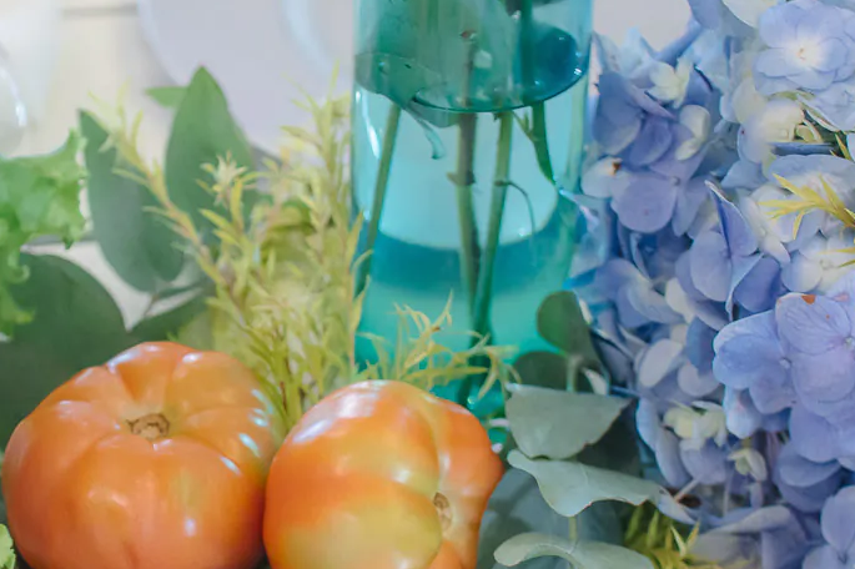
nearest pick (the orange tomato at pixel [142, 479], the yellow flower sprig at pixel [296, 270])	the orange tomato
